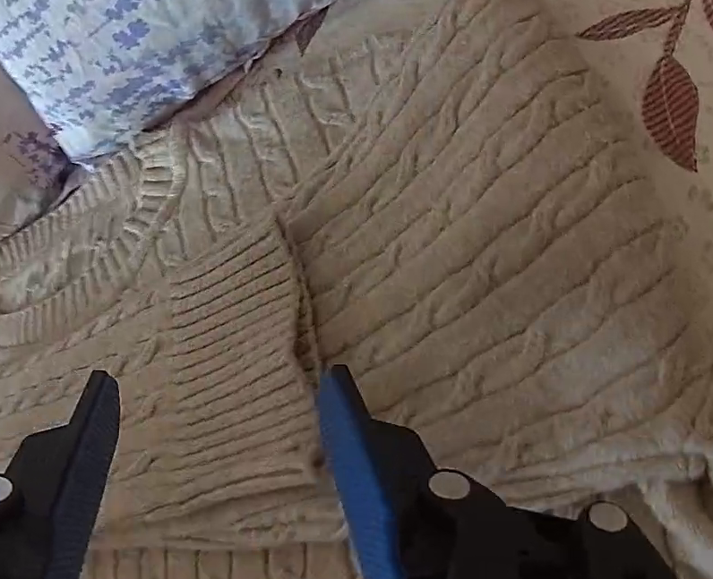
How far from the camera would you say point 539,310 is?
12.7 centimetres

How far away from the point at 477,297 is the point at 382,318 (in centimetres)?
2.8

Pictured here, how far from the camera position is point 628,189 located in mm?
119

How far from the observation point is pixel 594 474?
114 millimetres

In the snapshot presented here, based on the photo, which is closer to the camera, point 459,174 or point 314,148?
point 459,174

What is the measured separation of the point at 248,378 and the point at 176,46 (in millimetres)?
139

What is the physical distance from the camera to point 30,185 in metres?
0.277

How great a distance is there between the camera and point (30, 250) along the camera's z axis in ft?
0.948

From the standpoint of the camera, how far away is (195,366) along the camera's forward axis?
176mm

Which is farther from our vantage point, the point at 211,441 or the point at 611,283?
the point at 211,441

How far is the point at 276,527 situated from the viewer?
5.86 inches

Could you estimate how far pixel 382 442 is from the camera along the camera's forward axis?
9.6cm

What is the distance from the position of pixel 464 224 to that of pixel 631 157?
1.89 inches

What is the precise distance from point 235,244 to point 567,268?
11.5 cm

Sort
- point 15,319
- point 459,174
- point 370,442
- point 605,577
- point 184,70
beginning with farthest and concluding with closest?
1. point 15,319
2. point 184,70
3. point 459,174
4. point 370,442
5. point 605,577

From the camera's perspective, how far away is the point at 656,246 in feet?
0.370

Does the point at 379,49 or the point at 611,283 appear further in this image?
the point at 379,49

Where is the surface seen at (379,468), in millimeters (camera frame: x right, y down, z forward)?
(5, 30, 89)

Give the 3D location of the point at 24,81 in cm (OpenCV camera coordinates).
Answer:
(-15.6, -10.0, 21.7)

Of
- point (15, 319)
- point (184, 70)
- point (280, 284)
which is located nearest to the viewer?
point (280, 284)

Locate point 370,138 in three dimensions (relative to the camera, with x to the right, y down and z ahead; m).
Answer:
(0.005, -0.048, 0.173)

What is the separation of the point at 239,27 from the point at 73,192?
0.158 m

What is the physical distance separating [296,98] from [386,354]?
11.0 cm
